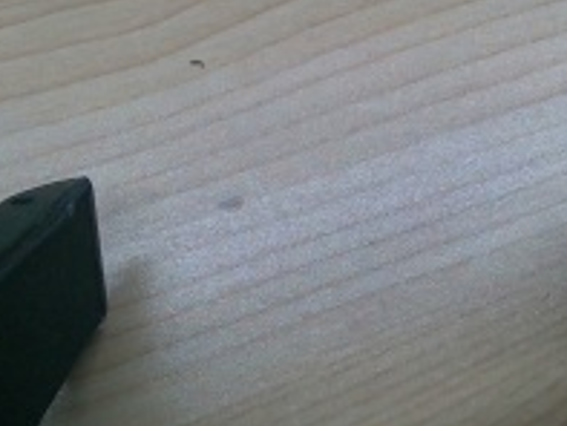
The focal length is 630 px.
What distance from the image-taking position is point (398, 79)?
0.12m

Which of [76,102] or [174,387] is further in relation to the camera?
[76,102]

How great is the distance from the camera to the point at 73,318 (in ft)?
0.27

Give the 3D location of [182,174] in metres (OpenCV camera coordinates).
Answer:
(-0.018, -0.007, 0.113)

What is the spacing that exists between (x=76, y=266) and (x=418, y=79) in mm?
73

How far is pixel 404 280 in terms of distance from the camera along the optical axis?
0.10m

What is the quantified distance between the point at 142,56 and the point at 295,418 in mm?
74

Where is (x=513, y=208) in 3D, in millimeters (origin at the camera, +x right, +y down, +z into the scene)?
(41, -1, 109)

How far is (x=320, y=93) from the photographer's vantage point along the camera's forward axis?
119 millimetres

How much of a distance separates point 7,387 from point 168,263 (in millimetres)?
41

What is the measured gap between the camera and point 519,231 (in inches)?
4.22

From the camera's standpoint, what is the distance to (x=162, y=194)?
0.365ft

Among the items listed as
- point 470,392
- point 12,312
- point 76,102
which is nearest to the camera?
point 12,312

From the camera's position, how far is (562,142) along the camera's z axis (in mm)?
114

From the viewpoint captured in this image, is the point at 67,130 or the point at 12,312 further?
the point at 67,130

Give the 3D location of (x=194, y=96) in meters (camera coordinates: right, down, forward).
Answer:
(-0.017, -0.022, 0.119)

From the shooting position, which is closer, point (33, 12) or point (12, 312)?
point (12, 312)

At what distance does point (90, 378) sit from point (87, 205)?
30mm

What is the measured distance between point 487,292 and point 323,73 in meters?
0.05

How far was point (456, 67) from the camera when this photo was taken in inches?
4.75

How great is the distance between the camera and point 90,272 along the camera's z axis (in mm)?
87

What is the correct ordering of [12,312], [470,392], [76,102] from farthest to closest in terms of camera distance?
[76,102] → [470,392] → [12,312]
